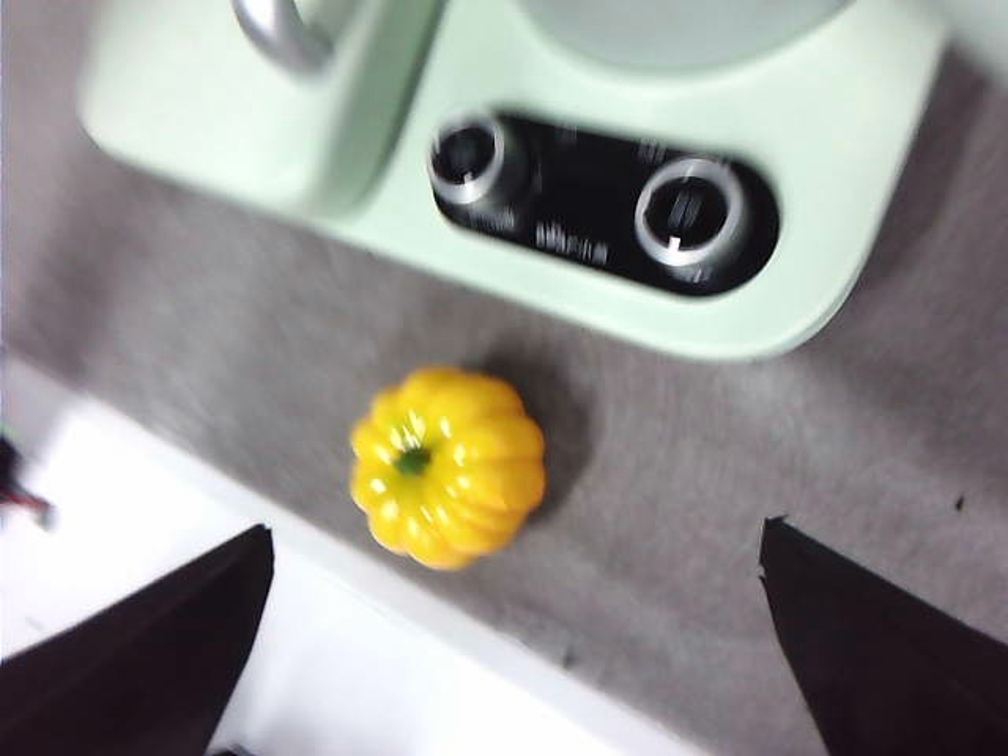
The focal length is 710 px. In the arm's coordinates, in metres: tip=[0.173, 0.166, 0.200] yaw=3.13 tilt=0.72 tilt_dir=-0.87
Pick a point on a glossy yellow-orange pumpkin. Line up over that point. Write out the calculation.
Glossy yellow-orange pumpkin: at (449, 473)
Where the gripper would land: (740, 514)
Error right in the image ≈ -0.099 m
Error up in the image ≈ 0.014 m
Image right, in the arm's axes = (cos(yaw), sin(yaw)) = (cos(3.13), sin(3.13)) = (-1.000, 0.012)
Image up, in the arm's axes = (-sin(yaw), cos(yaw)) = (-0.012, -1.000)
Move = error right × image right + error up × image up = -0.099 × (-1.000, 0.012) + 0.014 × (-0.012, -1.000) = (0.099, -0.015) m
Goal = tip + move = (0.173, 0.166) + (0.099, -0.015) = (0.272, 0.151) m
Distance to move = √(0.099² + (-0.015)²) = 0.100 m
Already lined up (within 0.02 m)? 0.100 ≥ 0.02, so no
